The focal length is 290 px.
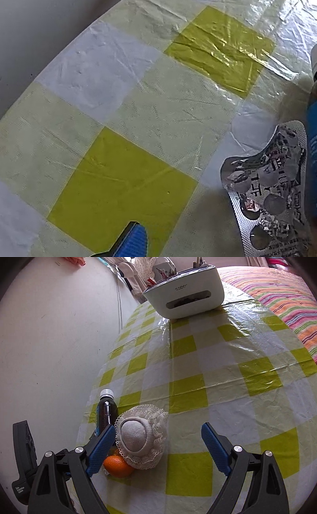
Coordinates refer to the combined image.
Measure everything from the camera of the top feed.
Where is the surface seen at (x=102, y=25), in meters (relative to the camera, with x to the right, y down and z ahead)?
(-0.039, -0.066, 0.175)

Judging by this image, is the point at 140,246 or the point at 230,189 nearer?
the point at 140,246

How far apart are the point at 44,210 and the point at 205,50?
0.128 m

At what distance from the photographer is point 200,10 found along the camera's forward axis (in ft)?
0.606

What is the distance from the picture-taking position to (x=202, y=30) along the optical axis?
0.177 meters

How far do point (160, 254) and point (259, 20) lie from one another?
0.166m

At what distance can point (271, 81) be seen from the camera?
0.540 feet

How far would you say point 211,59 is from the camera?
0.168 m

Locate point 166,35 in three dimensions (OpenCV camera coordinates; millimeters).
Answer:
(2, -58, 174)

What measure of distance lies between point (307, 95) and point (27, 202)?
17.5 centimetres

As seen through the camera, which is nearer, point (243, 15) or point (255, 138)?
point (255, 138)

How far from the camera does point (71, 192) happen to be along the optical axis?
134mm

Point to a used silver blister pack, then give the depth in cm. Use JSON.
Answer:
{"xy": [278, 224], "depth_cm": 12.5}

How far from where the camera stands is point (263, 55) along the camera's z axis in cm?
17.3

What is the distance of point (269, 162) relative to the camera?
0.444 feet

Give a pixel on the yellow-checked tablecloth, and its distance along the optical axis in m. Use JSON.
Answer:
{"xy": [130, 173], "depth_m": 0.139}

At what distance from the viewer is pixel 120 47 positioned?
0.168 m

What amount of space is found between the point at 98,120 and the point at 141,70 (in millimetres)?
38

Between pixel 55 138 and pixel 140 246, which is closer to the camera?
pixel 140 246
